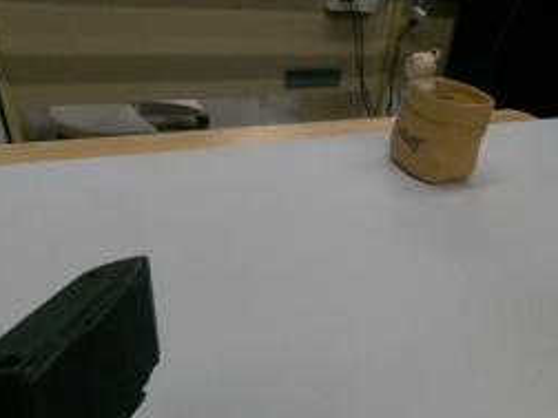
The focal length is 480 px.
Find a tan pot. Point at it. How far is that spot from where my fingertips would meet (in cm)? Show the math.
Where the fingertips would meet: pixel (362, 277), depth ~ 11.4 cm
Tan pot: pixel (439, 129), depth ~ 41.2 cm
Ahead = object depth - fingertip depth = 41.2 - 11.4 = 29.8 cm
Right of the fingertips ~ 9.1 cm
Down from the fingertips ~ -10.7 cm
Total distance = sqrt(ahead**2 + right**2 + down**2) = sqrt(29.8**2 + 9.1**2 + (-10.7)**2) = 32.9 cm
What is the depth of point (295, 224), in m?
0.36
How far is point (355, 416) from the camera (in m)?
0.22
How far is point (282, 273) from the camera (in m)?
0.30
